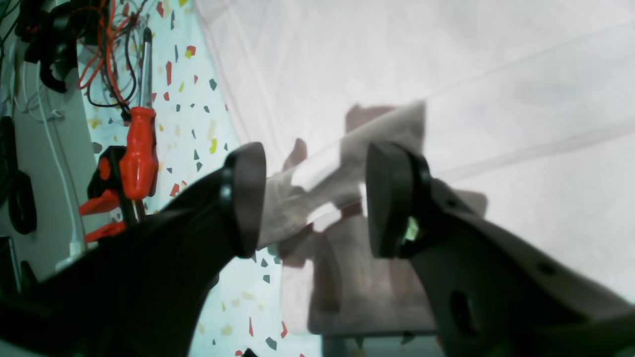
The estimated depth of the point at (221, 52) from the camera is 207 mm.
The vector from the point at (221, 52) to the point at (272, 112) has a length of 71 mm.
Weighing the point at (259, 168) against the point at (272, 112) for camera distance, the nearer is the point at (259, 168).
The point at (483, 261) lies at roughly 60 mm from the camera.
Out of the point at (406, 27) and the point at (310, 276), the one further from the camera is the point at (310, 276).
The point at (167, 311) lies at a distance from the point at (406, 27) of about 148 mm.
